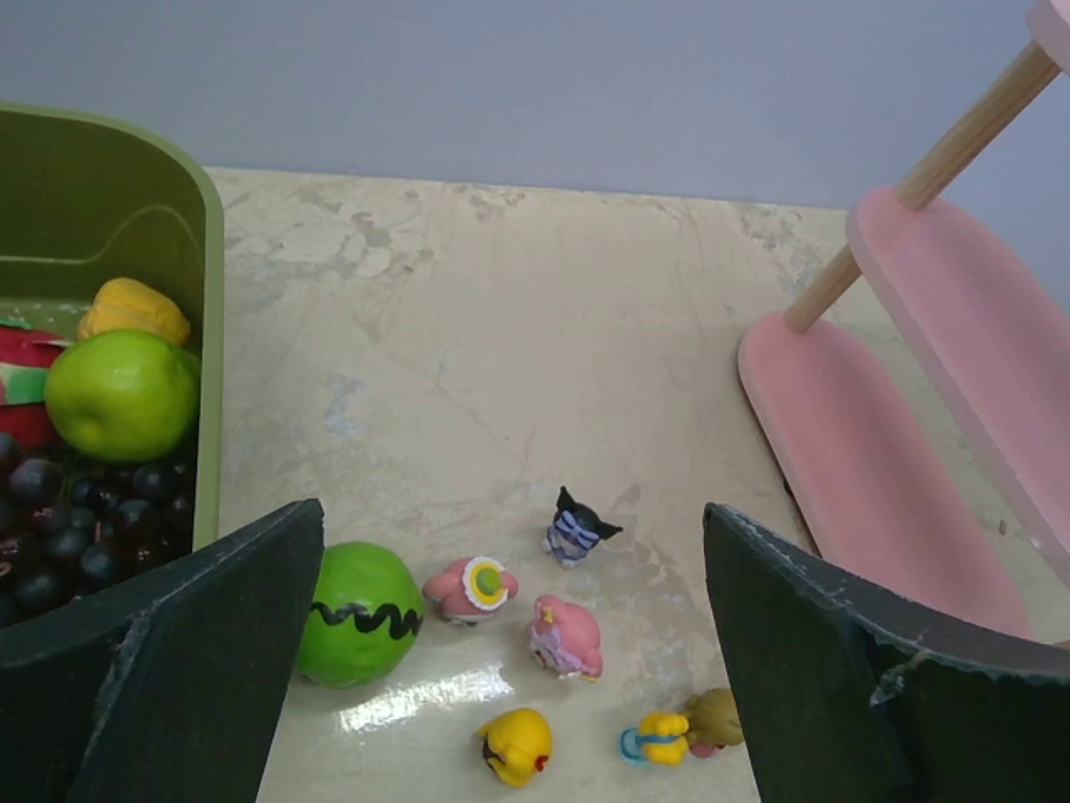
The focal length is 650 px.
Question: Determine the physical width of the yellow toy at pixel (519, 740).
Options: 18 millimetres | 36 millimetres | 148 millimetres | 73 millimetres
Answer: 36 millimetres

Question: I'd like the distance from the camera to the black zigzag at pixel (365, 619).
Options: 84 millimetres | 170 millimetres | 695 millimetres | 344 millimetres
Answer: 344 millimetres

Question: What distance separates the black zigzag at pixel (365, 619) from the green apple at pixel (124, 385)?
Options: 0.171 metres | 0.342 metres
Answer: 0.171 metres

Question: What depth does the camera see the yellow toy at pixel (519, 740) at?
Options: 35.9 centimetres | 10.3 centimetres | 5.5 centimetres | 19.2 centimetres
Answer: 35.9 centimetres

